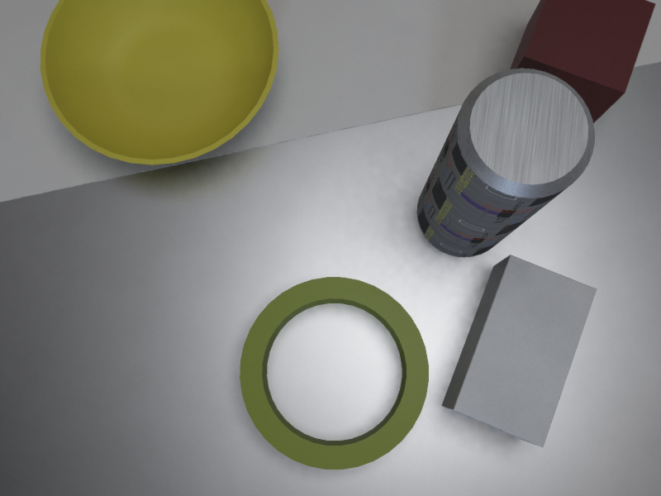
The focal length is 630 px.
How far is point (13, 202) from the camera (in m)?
0.375
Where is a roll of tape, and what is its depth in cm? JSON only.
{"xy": [308, 444], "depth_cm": 32.4}
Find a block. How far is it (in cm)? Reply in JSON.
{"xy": [587, 45], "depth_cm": 33.1}
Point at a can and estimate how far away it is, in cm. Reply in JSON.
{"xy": [504, 159], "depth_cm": 23.7}
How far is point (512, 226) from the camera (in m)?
0.289
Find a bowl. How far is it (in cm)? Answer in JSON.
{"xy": [158, 73], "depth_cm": 38.5}
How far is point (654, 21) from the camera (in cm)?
39.3
